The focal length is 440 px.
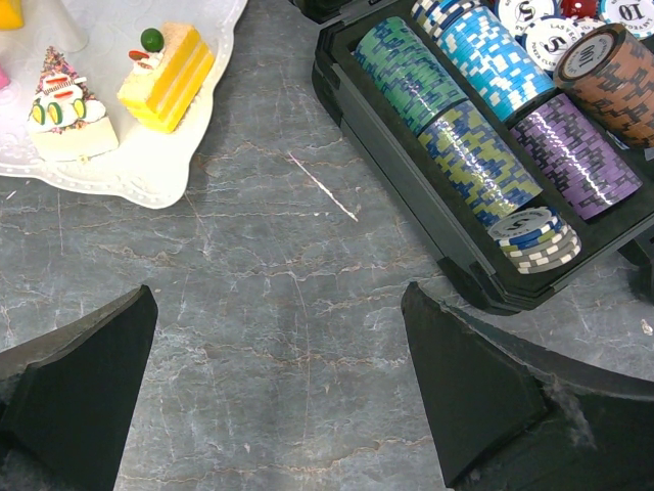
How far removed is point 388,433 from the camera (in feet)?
0.87

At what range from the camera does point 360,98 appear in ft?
0.88

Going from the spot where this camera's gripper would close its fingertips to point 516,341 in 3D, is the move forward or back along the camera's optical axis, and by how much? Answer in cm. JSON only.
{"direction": "back", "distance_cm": 4.8}

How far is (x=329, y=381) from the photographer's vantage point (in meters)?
0.27

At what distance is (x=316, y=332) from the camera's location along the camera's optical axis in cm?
27.6

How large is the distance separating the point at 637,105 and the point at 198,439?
1.019ft

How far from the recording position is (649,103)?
26.2 cm

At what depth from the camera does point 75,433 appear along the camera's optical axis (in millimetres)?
87

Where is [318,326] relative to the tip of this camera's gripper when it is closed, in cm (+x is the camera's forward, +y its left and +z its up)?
(12.9, -1.1, -3.4)

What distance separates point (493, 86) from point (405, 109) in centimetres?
5.5

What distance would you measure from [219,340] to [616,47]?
27.3cm

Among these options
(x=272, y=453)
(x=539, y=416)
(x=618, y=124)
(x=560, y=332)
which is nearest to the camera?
(x=539, y=416)

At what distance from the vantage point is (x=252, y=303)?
27.6cm

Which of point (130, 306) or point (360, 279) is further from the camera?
point (360, 279)

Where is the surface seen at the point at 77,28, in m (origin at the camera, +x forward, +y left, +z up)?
(0.300, 0.180, 0.157)

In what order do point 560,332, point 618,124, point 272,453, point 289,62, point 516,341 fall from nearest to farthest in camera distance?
point 516,341 < point 272,453 < point 618,124 < point 560,332 < point 289,62

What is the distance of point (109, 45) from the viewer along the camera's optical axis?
31.3 centimetres

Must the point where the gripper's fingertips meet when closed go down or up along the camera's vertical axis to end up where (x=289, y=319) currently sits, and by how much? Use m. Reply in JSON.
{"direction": "down", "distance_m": 0.029}

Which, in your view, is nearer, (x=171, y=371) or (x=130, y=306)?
(x=130, y=306)

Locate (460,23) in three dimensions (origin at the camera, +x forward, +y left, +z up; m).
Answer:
(0.278, -0.080, 0.136)

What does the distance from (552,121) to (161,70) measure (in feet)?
0.77

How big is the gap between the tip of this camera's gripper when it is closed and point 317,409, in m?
0.14

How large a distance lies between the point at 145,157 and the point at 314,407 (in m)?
0.19

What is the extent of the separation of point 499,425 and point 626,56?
0.24 metres

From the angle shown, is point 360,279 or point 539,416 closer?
point 539,416

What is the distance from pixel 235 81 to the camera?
32.2cm

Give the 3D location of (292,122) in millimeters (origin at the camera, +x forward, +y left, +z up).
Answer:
(317, 25, 89)
